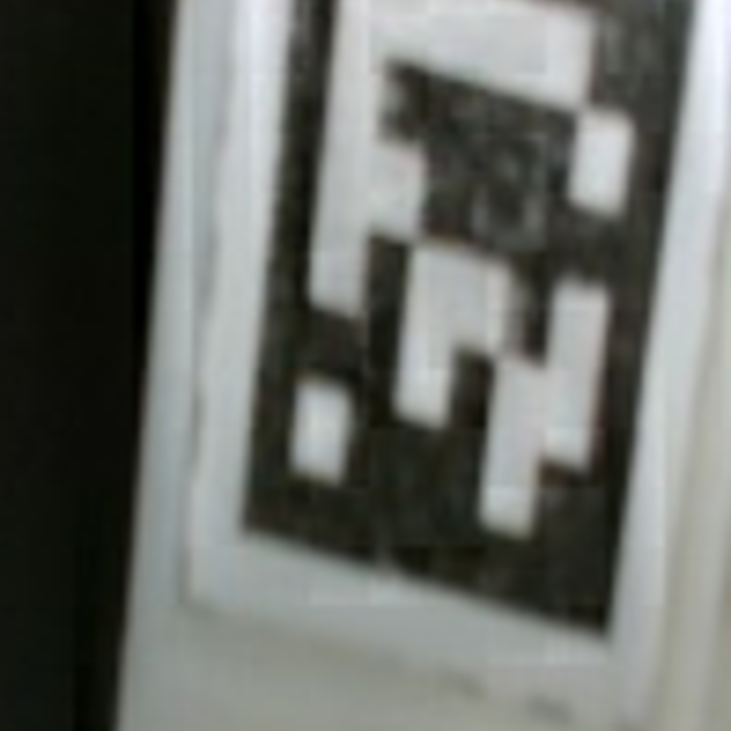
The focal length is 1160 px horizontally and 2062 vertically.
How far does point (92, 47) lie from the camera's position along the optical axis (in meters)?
0.085

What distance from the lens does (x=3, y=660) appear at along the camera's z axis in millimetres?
88

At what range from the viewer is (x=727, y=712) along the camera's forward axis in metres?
0.073

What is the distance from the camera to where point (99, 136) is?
86 mm

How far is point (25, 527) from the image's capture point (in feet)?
0.288

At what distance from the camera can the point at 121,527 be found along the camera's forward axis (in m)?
0.089

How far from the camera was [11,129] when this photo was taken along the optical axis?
0.085m

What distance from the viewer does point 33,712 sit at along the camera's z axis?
3.50 inches

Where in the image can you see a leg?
(424, 623)
